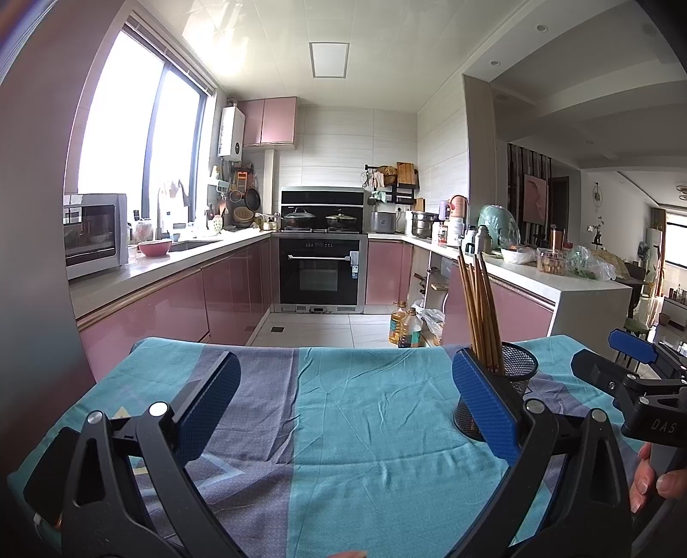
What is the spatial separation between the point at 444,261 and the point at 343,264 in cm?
104.2

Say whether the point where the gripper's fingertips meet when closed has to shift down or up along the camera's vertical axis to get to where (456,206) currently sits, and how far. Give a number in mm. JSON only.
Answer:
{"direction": "up", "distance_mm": 549}

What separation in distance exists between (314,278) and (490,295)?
2.198m

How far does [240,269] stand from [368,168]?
1855 mm

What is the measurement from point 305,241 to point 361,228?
610 millimetres

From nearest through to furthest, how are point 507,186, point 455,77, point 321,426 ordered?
1. point 321,426
2. point 455,77
3. point 507,186

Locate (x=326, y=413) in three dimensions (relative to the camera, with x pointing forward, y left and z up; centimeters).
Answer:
(29.6, 2.3, -16.7)

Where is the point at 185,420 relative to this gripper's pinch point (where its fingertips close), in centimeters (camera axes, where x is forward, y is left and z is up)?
(-6.7, 5.1, -1.1)

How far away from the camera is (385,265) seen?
8.099 ft

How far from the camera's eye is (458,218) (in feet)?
5.758

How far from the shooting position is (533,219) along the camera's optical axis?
273.9cm

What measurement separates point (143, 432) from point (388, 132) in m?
3.162

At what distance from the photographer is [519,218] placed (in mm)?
2782

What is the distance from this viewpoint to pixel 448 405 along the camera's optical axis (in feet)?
1.005

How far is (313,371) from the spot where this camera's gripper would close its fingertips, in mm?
274

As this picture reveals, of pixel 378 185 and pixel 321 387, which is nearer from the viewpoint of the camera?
pixel 321 387

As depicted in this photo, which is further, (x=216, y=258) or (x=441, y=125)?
(x=441, y=125)

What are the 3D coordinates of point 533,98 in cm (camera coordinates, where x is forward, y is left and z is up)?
(161.4, -183.5, 174.9)

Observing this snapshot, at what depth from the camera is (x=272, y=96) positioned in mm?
2205

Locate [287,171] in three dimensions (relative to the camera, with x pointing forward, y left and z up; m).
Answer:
(2.698, 0.633, 1.172)

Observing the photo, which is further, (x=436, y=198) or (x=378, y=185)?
(x=378, y=185)

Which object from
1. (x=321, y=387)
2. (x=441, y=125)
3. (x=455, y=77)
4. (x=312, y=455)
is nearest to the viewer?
(x=312, y=455)

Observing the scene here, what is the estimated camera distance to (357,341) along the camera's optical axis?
2.026 metres

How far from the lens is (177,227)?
157.8cm

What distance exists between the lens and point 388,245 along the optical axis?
242.1 centimetres

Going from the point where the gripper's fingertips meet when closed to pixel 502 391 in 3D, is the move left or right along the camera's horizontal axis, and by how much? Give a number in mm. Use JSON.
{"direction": "right", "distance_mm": 57}

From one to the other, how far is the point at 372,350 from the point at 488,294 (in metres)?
0.212
